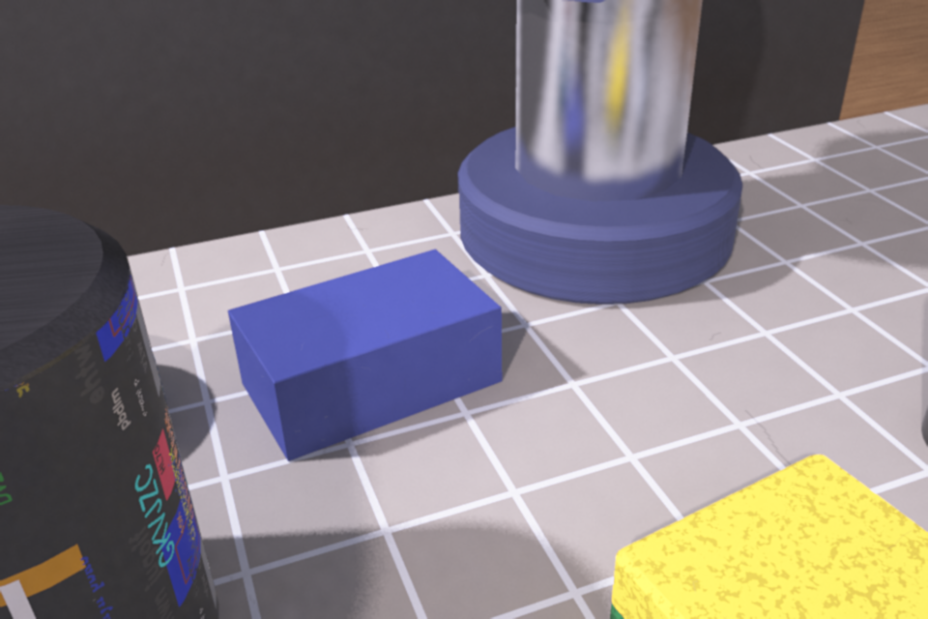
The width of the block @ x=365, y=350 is 6 centimeters.
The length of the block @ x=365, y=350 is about 9 centimeters.
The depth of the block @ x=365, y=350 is 28 centimeters.
